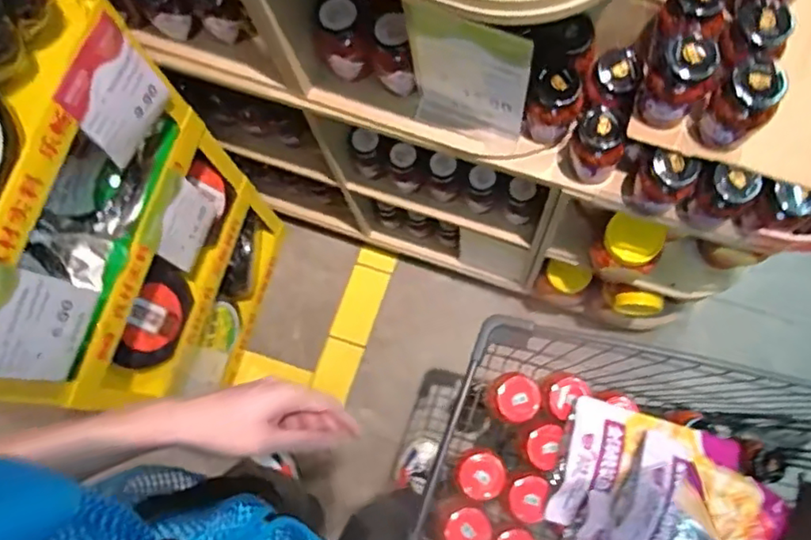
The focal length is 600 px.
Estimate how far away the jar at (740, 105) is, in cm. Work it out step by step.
Edge pixels: (773, 61), (711, 150)
Real size ≈ 12.0 cm
Apparent size = √((773 - 711)² + (150 - 61)²) = 108 px
Distance from the camera = focal length · real size / apparent size = 600 · 12.0 / 108 = 66.7 cm
